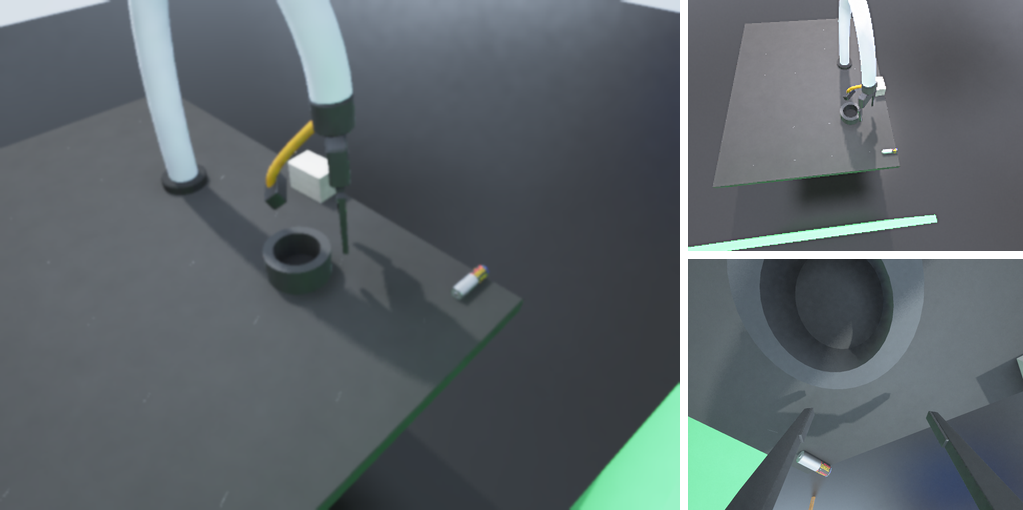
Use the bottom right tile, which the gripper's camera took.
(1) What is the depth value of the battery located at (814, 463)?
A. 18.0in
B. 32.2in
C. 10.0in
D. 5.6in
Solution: C
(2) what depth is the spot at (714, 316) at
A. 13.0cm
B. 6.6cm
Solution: A
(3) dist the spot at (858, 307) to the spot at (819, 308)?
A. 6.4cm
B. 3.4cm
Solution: B
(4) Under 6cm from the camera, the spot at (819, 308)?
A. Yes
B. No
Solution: B
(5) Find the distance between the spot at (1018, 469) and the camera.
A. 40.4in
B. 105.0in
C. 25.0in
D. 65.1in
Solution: D
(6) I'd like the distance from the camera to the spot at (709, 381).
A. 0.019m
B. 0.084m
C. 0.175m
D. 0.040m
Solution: C
